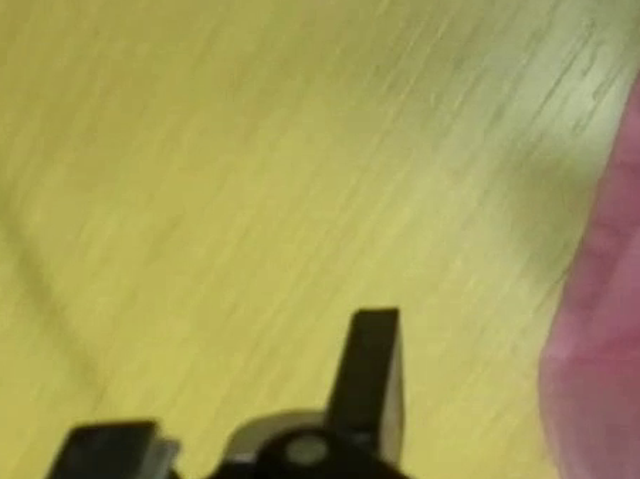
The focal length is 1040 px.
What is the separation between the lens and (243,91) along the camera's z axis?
28.1cm

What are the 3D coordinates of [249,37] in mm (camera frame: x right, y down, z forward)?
(-18, -52, 277)

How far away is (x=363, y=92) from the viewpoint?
0.267 m

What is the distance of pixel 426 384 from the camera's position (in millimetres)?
276

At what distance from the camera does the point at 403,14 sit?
0.852 feet

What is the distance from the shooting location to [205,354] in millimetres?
300

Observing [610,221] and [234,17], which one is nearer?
[610,221]

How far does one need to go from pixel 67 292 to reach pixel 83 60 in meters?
0.066

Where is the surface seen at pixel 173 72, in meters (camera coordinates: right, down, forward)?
(-0.038, -0.044, 0.287)

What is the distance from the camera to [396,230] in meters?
0.271

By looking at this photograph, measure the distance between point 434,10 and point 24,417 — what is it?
17.3 cm

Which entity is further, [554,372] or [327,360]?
[327,360]

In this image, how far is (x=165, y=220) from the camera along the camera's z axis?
297mm

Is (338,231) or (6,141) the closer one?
(338,231)

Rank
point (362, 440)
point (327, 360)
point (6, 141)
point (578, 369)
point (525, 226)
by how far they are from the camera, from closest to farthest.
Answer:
1. point (362, 440)
2. point (578, 369)
3. point (525, 226)
4. point (327, 360)
5. point (6, 141)

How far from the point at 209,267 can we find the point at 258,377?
0.033 metres

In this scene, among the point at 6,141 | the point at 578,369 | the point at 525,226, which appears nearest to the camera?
the point at 578,369

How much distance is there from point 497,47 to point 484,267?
5.6cm

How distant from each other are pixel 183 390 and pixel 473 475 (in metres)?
0.086

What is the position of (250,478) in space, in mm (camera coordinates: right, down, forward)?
(-7, 26, 118)

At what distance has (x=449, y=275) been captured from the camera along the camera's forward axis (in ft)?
0.878

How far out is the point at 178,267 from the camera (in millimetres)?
298

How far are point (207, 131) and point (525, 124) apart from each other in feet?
0.284
